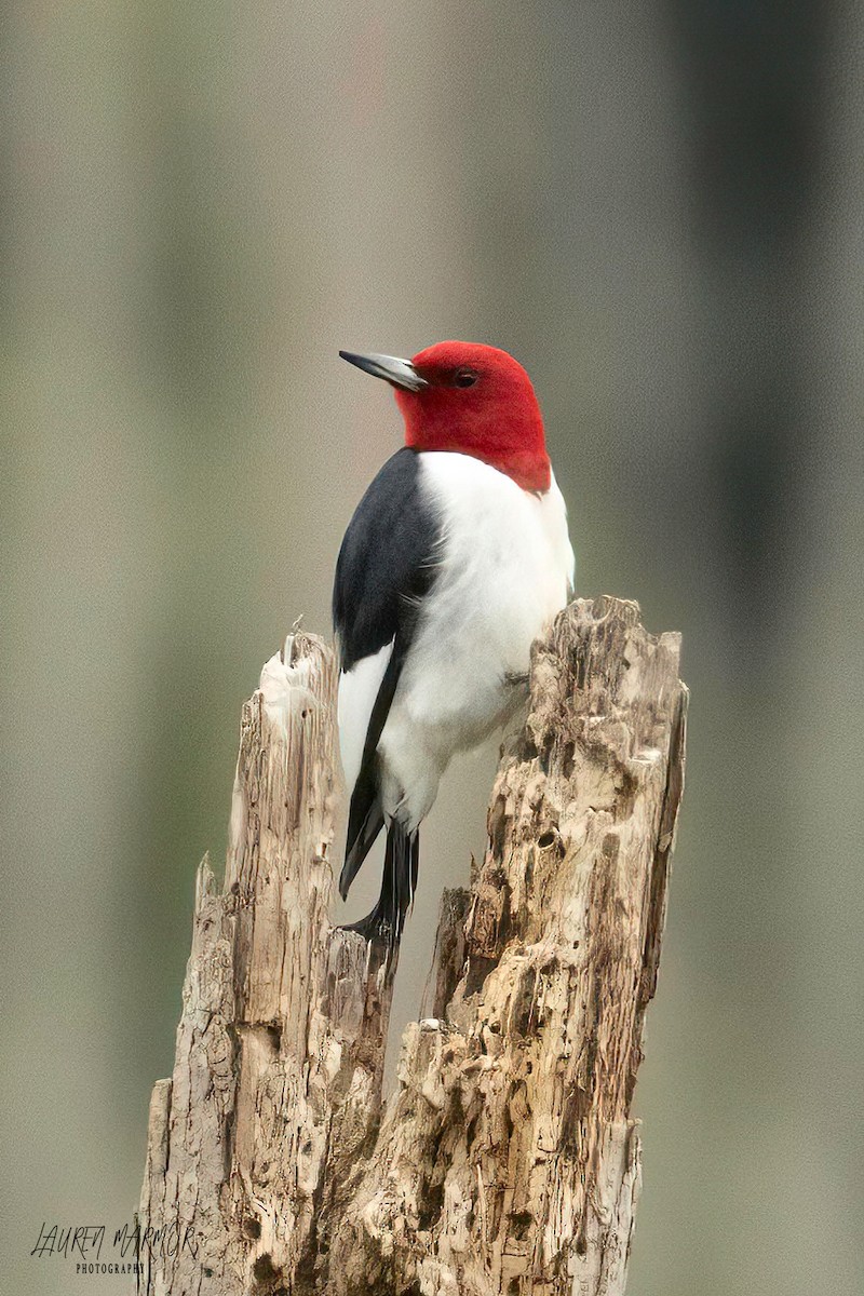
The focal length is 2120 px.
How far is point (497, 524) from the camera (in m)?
0.656
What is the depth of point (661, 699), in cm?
58.1
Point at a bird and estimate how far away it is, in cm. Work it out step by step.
Pixel: (442, 595)
Endpoints: (375, 937), (488, 346)
Span in pixels = √((488 − 375)² + (937 − 346)²) = 602 px
Physical span ≈ 19.0 cm
Distance = focal length × physical span ÷ span in pixels = 2120 × 19.0 ÷ 602 = 66.9 cm
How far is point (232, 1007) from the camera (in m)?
0.593
